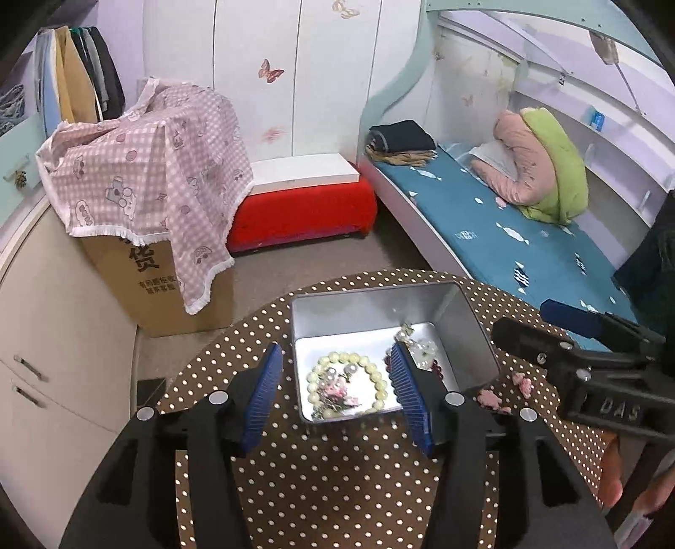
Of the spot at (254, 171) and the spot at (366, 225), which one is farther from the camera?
The spot at (366, 225).
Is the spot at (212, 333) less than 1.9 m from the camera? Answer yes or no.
Yes.
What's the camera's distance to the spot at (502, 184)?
1.110 m.
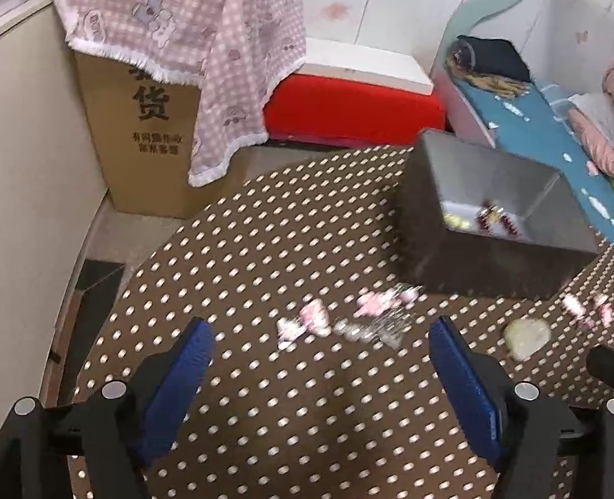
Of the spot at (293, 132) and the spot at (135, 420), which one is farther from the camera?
The spot at (293, 132).
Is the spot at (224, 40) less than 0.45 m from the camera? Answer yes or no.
No.
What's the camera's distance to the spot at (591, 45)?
1.097 m.
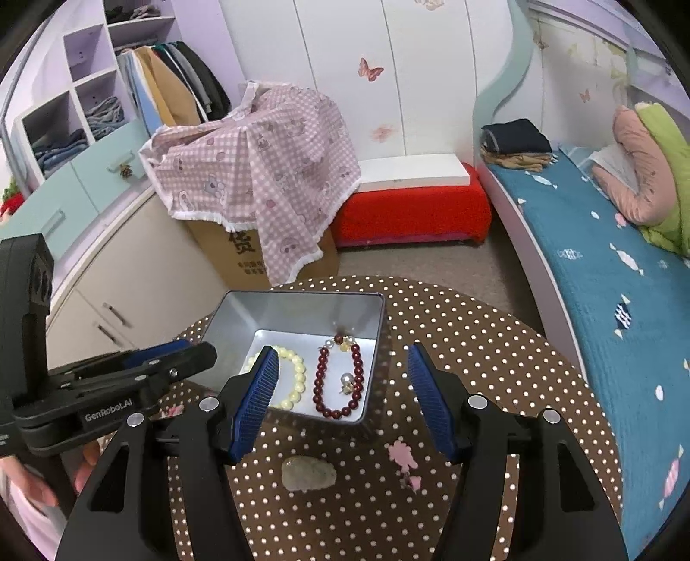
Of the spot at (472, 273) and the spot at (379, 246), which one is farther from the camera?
The spot at (379, 246).
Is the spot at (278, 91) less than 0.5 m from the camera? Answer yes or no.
No.
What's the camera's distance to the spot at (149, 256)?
0.755 m.
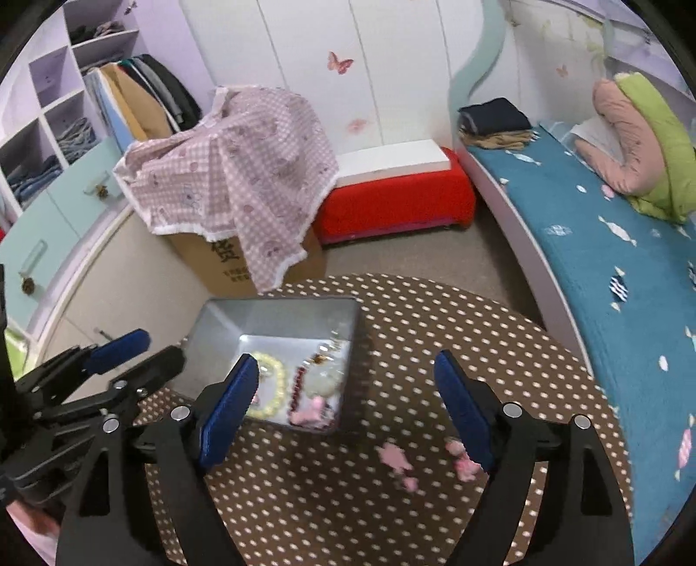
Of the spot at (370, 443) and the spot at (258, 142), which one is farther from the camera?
The spot at (258, 142).
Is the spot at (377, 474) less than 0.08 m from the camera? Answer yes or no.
No.
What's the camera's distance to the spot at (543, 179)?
0.747 m.
